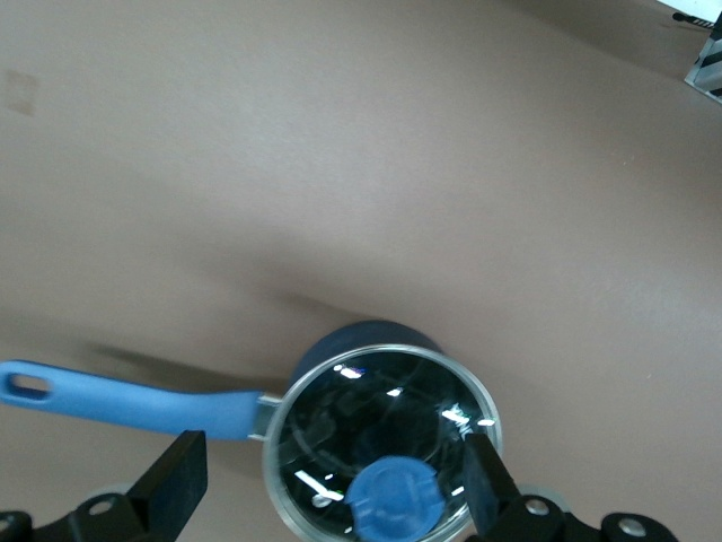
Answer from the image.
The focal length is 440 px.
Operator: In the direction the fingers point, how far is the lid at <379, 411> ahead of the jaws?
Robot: 0.149 m ahead.
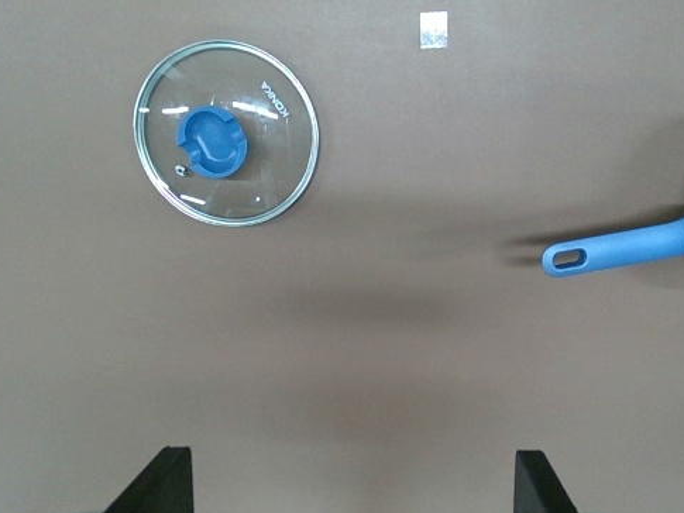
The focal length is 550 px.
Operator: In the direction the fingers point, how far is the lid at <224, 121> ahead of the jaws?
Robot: 0.312 m ahead.
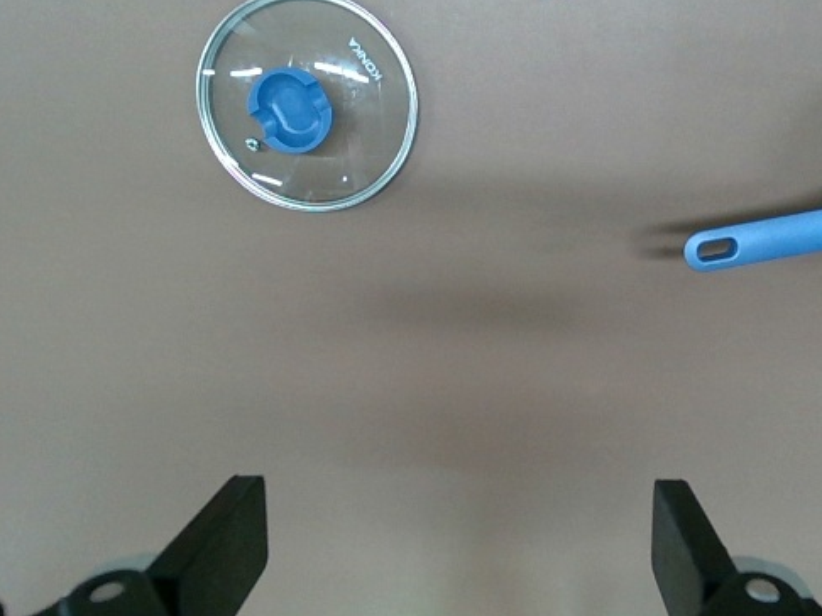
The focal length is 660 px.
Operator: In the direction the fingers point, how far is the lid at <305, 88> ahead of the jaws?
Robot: 0.315 m ahead.
